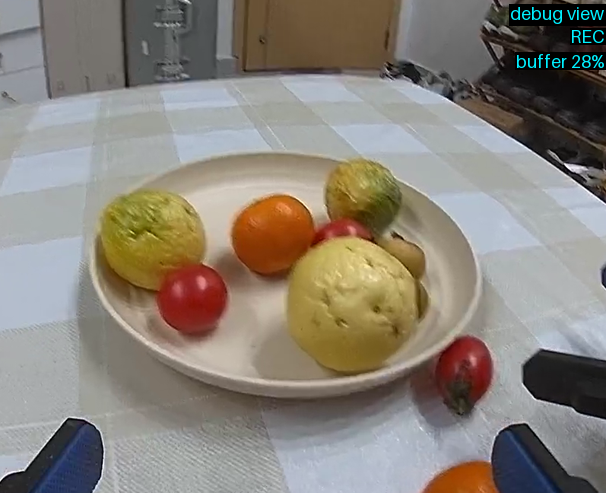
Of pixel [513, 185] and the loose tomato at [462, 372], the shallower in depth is the loose tomato at [462, 372].
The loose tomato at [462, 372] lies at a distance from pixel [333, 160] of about 21.5 cm.
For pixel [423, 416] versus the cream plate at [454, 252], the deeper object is the cream plate at [454, 252].
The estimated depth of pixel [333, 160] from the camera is 36.8 cm.
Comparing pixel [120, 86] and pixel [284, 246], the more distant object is pixel [120, 86].
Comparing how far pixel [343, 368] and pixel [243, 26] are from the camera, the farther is pixel [243, 26].
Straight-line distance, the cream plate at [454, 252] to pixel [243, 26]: 250.0 cm.
